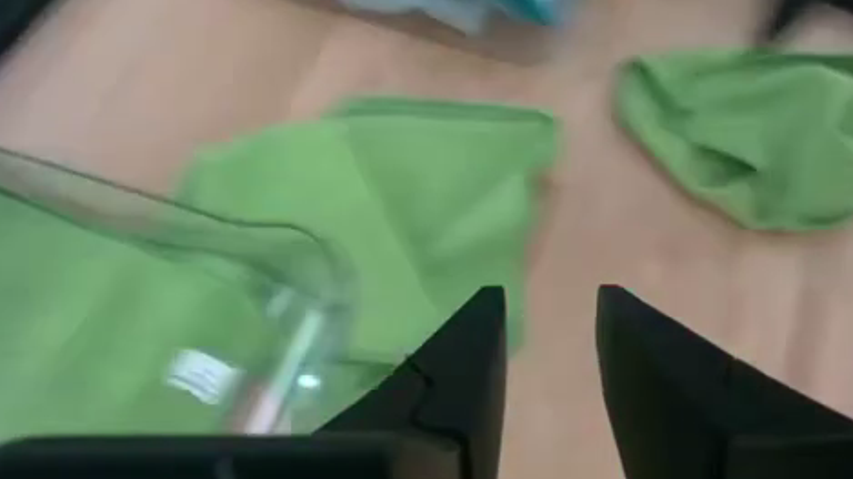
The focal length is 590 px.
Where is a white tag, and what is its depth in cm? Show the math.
Position in the image: (200, 374)
Edge pixels: (173, 361), (228, 389)
Apparent size = √((228 − 173)² + (389 − 361)²) = 62 px
Physical size ≈ 3.2 cm
Depth = focal length × physical size ÷ apparent size = 590 × 3.2 ÷ 62 = 30.5 cm
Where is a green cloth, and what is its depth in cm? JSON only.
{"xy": [60, 314], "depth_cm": 28.3}
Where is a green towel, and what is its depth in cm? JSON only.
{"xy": [768, 126], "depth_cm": 42.3}
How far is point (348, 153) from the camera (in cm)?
34.2
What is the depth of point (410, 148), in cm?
37.1
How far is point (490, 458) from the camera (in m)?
0.081
